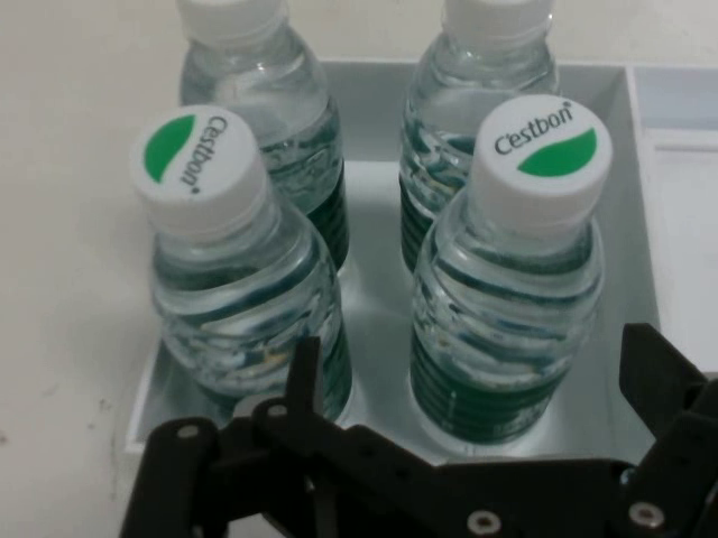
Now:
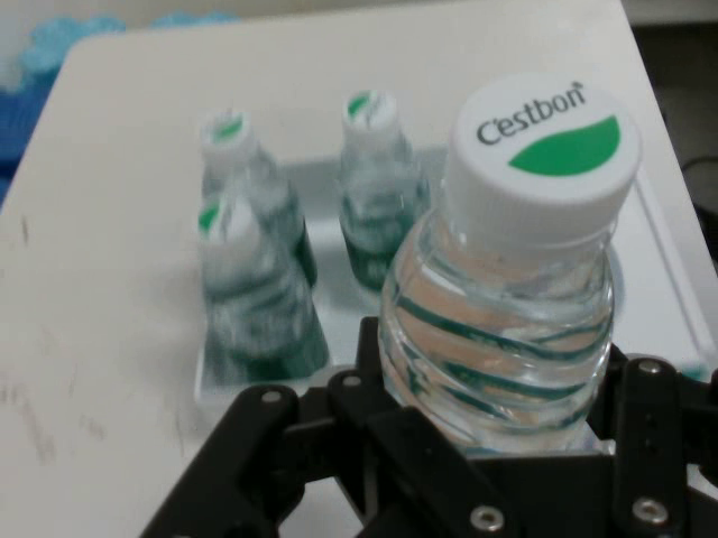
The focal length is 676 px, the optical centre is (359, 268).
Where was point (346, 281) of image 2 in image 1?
[386, 255]
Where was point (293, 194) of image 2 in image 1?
[333, 115]
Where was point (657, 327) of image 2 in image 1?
out of view
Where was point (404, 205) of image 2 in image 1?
hidden
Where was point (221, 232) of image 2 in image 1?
[189, 178]
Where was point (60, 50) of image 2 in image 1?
out of view
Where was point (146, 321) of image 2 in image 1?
[95, 271]
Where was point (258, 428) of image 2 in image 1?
on the gripper
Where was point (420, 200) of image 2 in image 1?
hidden
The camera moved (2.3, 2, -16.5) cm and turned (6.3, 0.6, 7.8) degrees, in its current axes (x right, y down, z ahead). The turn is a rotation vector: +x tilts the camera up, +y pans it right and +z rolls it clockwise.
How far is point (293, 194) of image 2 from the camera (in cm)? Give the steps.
Match in image 1: (333, 115)
Lens distortion: small
With the camera's turn undone = (333, 115) rotated by (-6.3, -0.6, -7.8) degrees = (311, 197)
Disparity in x = 311 - 293 = 18 px
Pixels from centre = 311 - 359 = -48 px
Depth = (focal length · move right - pixels from centre · move ahead) / disparity = (676 · 2.3 - (-48) · (-16.5)) / 18 = (1554.8 - 792) / 18 = 762.8 / 18 = 42.4 cm
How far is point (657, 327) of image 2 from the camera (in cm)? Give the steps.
Match in image 1: out of view, so can't triangulate
Estimated depth ≈ 39.6 cm
